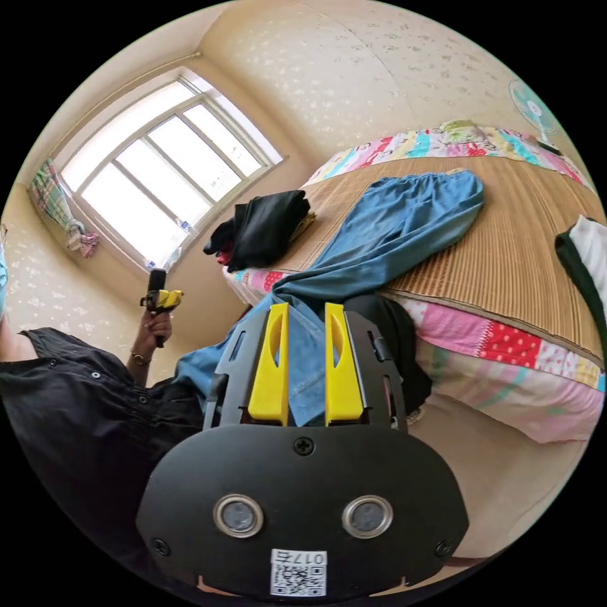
[request] Find the distance between pixel (170, 235) and the camera.
a: 154 cm
b: 696 cm
c: 255 cm
d: 421 cm
[reply] a
[request] What's the depth of pixel (410, 333) in this frame?
a: 85 cm
b: 61 cm
c: 31 cm
d: 43 cm
[reply] c
[request] If you measured from the camera, would pixel (368, 194) or pixel (326, 188) be closer?
a: pixel (368, 194)
b: pixel (326, 188)
[reply] a
[request] I'd like the distance from the camera to pixel (199, 287).
a: 118 cm
b: 258 cm
c: 174 cm
[reply] c
[request] how far between pixel (199, 287) and pixel (326, 188)
a: 158 cm
b: 35 cm
c: 74 cm
[reply] a
[request] how much further is pixel (229, 212) than pixel (437, 300) from the cam
a: 142 cm
b: 81 cm
c: 26 cm
d: 46 cm
[reply] a
[request] Tell me the distance between pixel (368, 194) and pixel (170, 235).
a: 128 cm
b: 83 cm
c: 53 cm
d: 199 cm
[reply] d
